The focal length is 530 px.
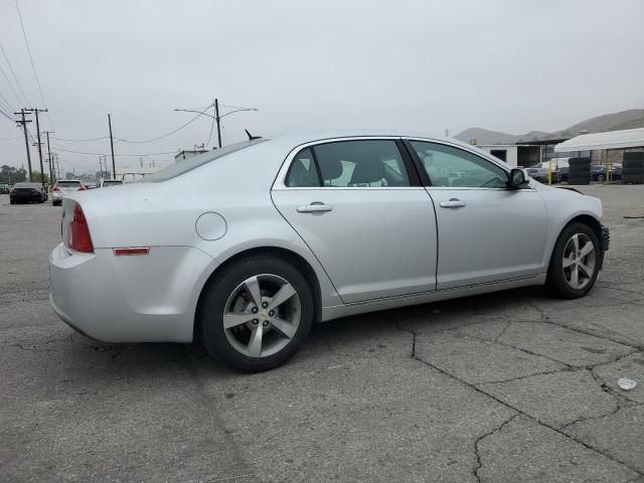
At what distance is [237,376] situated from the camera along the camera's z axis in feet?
10.5

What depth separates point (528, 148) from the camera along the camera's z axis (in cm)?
6244

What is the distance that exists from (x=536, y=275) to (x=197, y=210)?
9.66 feet

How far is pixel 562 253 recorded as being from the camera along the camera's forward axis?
456 centimetres

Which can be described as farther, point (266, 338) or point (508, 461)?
point (266, 338)

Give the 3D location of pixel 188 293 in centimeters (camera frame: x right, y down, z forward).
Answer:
(-76, 30, 301)

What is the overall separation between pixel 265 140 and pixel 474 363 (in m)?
2.03

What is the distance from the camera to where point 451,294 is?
4012 millimetres

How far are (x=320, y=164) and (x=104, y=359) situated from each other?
1.97 metres

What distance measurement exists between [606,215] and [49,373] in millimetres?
12476

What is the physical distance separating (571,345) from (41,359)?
361cm

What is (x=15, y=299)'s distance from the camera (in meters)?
5.34

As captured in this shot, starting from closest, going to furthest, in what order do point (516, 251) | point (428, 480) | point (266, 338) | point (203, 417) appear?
1. point (428, 480)
2. point (203, 417)
3. point (266, 338)
4. point (516, 251)

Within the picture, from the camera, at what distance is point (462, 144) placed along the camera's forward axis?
14.0 ft

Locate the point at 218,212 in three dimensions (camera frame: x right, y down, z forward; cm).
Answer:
(-61, -17, 311)

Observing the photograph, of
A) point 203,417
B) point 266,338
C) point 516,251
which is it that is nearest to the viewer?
point 203,417

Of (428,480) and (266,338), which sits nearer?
(428,480)

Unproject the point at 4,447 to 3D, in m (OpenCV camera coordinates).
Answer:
(-1.48, 0.96, 2.45)

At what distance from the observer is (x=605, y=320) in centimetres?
411

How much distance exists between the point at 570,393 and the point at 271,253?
6.14 feet

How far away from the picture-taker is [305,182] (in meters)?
3.48

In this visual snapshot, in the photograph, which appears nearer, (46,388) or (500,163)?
(46,388)

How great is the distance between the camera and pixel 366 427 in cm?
256
